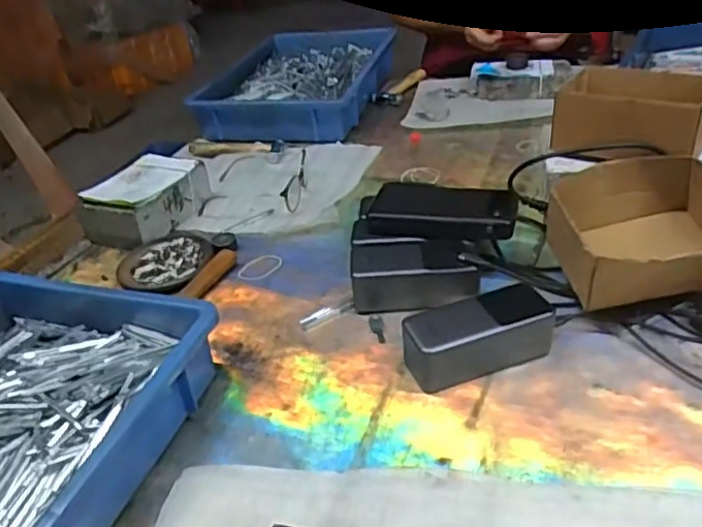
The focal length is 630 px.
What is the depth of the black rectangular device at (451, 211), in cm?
68.2
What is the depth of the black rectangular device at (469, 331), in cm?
56.3
